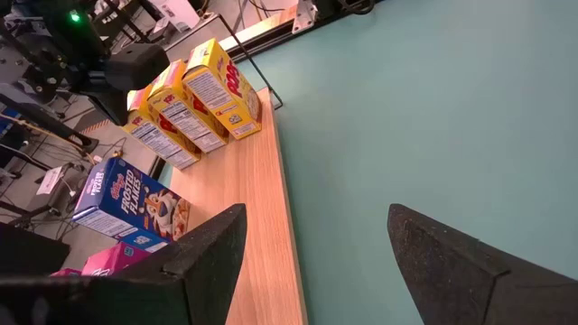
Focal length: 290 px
Compared with the pink box near 113,258, the yellow box near 213,79 is, in distance from the camera, farther.
Vertical direction in the photo, the small blue cardboard cereal box near 129,208 to the yellow box near 213,79: up.
In image coordinates, the gripper lies on the following side of the yellow box near 213,79: right.
direction to move the yellow box near 213,79 to reach the pink box near 113,258, left or right: left
